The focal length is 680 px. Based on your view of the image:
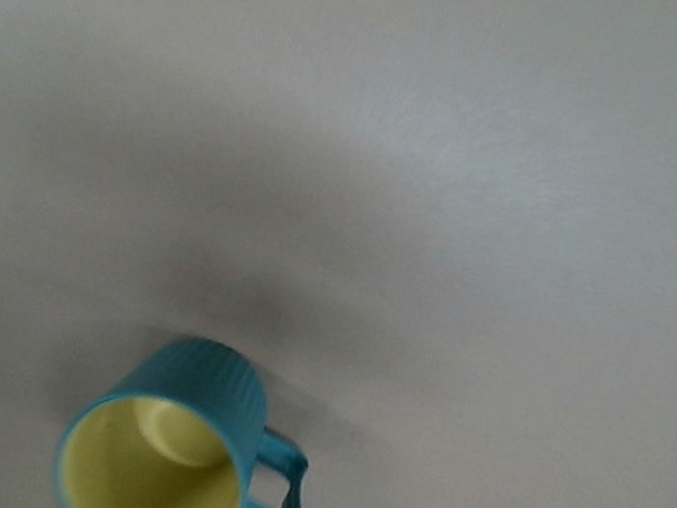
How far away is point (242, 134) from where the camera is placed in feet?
1.112

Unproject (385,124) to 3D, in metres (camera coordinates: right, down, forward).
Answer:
(0.022, -0.062, 0.337)

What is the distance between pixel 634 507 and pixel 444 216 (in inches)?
7.43

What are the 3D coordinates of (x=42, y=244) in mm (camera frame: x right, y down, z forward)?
(-156, -5, 348)

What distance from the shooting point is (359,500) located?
1.188 feet

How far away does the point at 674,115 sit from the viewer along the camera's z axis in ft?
1.090

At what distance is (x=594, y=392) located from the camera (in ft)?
1.150

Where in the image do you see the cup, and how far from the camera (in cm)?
[169,454], 35.4 cm

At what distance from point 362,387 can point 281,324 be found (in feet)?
0.179

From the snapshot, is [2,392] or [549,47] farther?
[2,392]

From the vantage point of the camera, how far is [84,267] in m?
0.349

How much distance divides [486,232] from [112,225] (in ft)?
0.626

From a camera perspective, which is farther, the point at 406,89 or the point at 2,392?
the point at 2,392

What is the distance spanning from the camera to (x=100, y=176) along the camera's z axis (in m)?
0.343

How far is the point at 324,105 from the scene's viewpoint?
336mm

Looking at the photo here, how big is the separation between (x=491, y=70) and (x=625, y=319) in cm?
14.1

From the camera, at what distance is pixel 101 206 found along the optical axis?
1.132ft
